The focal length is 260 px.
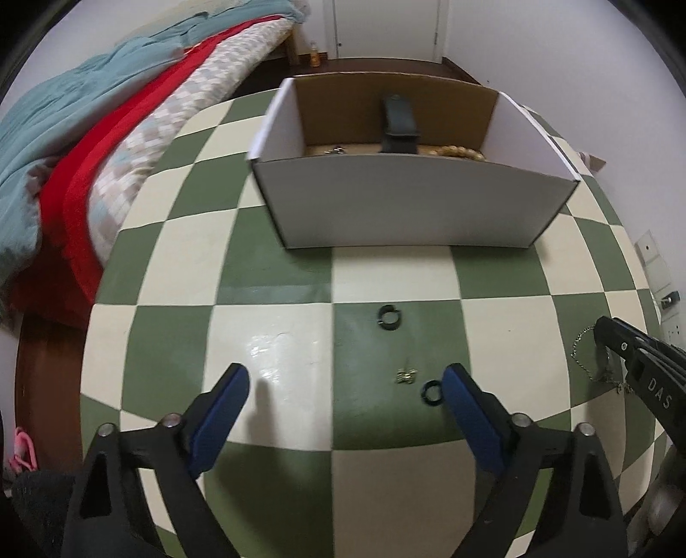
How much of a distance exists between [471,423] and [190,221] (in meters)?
0.225

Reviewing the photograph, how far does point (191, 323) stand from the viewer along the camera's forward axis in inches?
5.70

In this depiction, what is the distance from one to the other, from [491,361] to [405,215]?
9.5 cm

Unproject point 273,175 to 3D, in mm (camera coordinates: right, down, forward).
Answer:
(-33, -52, 108)

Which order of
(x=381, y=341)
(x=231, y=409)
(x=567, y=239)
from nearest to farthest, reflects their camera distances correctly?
(x=231, y=409)
(x=381, y=341)
(x=567, y=239)

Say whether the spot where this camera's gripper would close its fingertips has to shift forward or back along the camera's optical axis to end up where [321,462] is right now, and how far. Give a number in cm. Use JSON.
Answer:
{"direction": "back", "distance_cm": 2.0}

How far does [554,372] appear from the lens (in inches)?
4.75

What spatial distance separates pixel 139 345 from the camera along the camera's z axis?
0.139m

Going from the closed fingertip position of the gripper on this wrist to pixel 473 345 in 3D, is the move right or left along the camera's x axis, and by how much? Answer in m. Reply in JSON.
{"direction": "right", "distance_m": 0.072}

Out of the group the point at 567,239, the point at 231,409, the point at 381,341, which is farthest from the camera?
the point at 567,239

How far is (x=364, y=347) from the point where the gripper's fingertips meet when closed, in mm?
13

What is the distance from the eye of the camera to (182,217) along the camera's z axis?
0.185m

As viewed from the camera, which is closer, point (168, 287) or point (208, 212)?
point (168, 287)

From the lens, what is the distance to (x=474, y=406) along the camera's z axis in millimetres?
79

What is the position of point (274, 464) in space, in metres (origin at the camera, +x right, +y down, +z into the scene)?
(-0.036, 0.089, 0.110)

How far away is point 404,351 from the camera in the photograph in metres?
0.134

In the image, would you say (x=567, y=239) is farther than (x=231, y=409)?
Yes

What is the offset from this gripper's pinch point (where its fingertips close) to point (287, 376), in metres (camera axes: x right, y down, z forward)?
(-0.030, 0.010, 0.000)

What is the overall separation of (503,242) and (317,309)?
0.430ft

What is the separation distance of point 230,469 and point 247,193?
0.632ft

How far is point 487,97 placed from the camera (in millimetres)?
152

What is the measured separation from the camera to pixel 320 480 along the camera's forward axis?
10.6cm

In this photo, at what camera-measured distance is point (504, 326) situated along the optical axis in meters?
0.136

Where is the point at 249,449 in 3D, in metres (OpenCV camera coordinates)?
(-0.050, 0.083, 0.113)

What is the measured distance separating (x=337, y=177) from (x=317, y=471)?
0.466ft

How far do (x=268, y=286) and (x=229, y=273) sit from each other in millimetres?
31

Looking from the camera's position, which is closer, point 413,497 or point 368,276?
point 413,497
